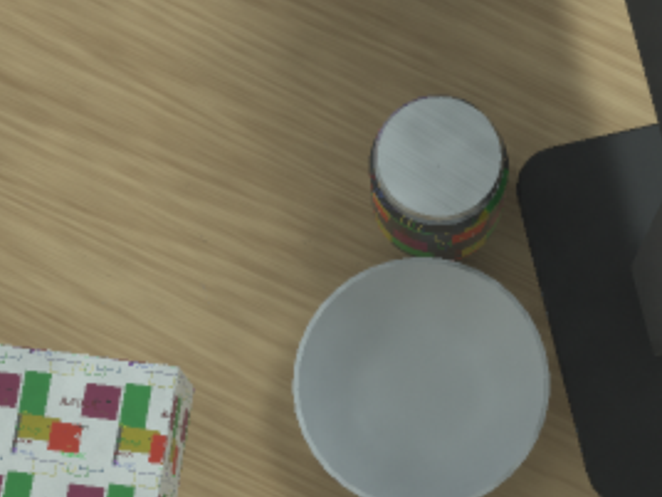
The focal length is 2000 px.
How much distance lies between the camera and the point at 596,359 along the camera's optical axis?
1158 millimetres

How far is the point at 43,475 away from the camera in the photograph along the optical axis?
3.575 ft

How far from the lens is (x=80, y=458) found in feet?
3.579

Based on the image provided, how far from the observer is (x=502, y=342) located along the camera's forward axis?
1.158 meters

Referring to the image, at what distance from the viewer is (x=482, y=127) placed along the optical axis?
109.9 cm

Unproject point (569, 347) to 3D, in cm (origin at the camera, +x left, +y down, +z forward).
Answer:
(-13.9, 5.8, 116.0)

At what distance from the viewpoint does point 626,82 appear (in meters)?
1.205

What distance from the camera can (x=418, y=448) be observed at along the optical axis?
115.7 centimetres

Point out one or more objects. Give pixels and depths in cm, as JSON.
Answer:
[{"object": "jar", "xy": [438, 176], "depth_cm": 109.4}, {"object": "box", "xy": [23, 490], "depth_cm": 108.8}, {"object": "bowl", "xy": [421, 384], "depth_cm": 116.6}]

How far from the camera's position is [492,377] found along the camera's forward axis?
1.162 m
